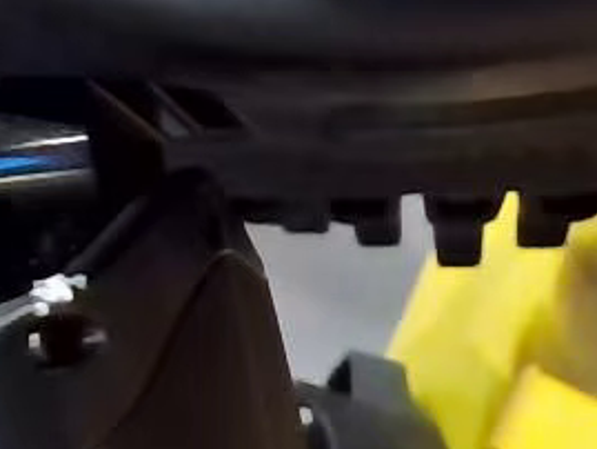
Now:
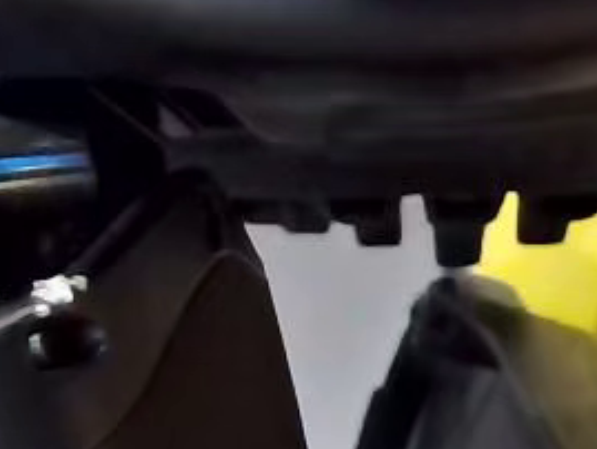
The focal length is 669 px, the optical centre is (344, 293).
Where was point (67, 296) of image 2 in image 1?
on the gripper
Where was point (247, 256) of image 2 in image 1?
on the gripper
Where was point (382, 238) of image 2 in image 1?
on the gripper
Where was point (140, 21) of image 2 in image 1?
on the gripper
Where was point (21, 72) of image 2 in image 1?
on the gripper
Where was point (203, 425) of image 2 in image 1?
on the gripper
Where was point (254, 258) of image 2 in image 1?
on the gripper
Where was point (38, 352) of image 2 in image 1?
on the gripper
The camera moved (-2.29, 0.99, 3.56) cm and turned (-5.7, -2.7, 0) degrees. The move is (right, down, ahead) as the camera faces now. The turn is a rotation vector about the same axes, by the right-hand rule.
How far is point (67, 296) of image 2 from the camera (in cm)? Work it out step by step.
In image 1: it moves with the camera, so can't triangulate
Depth ≈ 5.2 cm
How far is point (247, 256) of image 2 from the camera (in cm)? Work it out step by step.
In image 1: it moves with the camera, so can't triangulate
Depth ≈ 7.8 cm
